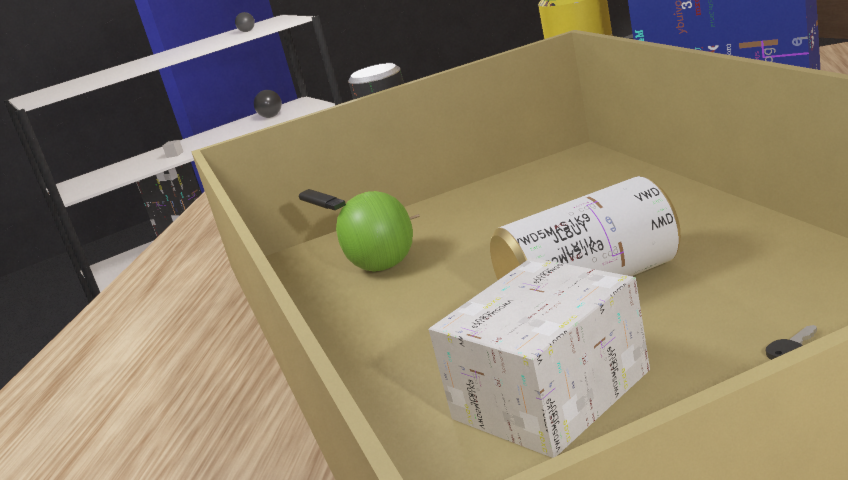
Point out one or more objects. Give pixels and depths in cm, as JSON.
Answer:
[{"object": "box", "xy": [542, 353], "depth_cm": 46.7}, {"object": "key", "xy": [789, 343], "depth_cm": 52.8}]

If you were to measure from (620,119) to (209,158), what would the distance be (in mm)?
392

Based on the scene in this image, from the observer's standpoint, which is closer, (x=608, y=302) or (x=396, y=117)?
(x=608, y=302)

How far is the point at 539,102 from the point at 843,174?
358mm

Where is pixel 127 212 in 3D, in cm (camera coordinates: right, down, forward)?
(-132.0, -12.2, 401.2)

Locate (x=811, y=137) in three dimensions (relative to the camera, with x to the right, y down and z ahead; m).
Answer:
(0.273, -0.072, 0.634)

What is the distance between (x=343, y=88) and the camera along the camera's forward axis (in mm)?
4393

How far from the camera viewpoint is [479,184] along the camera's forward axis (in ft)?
2.983

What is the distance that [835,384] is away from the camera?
1.080ft

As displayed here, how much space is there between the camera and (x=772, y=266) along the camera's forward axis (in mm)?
623

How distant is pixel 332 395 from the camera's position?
372mm

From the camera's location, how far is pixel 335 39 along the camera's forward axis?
4.314 m

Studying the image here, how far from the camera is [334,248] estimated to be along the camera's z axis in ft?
2.760

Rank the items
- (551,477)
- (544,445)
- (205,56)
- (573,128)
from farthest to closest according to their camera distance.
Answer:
(205,56) → (573,128) → (544,445) → (551,477)

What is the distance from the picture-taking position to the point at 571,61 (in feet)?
3.010

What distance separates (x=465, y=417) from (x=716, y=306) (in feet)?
0.618

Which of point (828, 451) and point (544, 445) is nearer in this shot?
point (828, 451)

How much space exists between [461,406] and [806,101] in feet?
1.071
